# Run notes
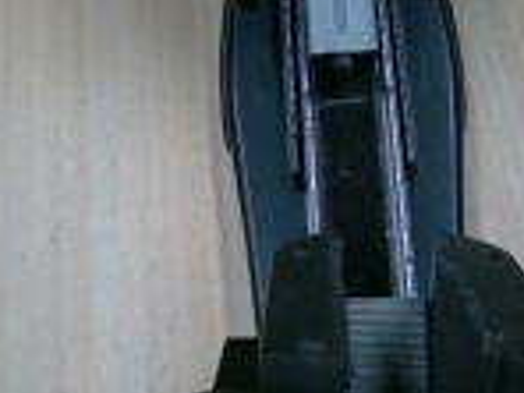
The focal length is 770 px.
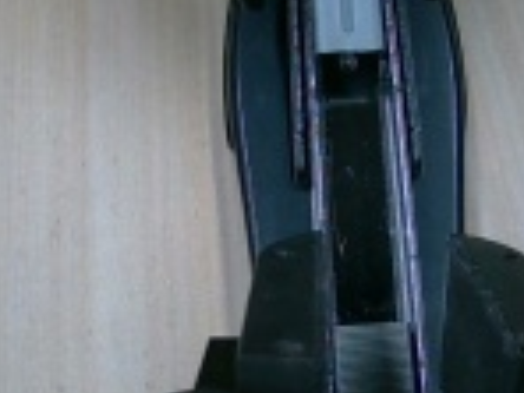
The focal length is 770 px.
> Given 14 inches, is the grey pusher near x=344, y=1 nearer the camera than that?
yes
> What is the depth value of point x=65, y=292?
6.8 inches
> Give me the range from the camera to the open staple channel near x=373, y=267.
4.8 inches
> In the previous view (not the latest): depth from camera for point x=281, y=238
6.1 inches
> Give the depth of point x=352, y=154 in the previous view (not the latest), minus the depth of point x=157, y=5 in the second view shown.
-2.5 inches
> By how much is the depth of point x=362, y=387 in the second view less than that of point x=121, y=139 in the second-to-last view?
3.0 inches
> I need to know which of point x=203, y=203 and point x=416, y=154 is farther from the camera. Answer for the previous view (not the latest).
point x=203, y=203
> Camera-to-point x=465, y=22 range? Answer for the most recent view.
7.4 inches
